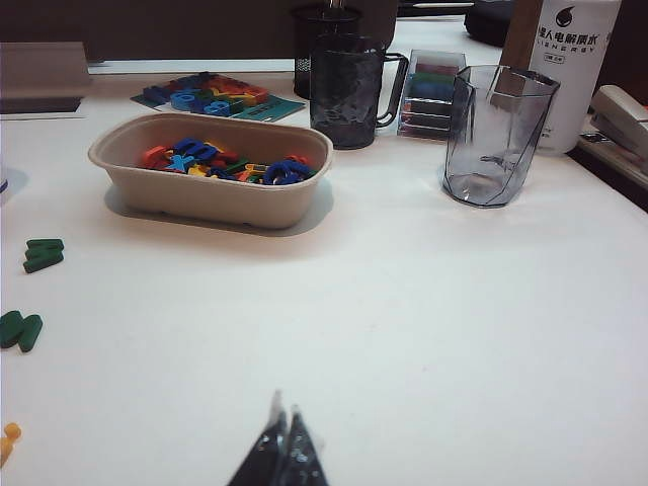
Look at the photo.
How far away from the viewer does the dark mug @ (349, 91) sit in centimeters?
45.1
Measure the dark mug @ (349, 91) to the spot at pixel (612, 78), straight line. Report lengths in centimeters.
34.4
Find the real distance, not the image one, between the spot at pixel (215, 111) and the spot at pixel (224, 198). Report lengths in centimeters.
22.4
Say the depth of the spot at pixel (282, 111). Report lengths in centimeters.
56.0
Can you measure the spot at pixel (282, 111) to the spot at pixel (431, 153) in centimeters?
19.1
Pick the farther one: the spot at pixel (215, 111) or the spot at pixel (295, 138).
spot at pixel (215, 111)
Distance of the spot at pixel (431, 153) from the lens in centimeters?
49.0
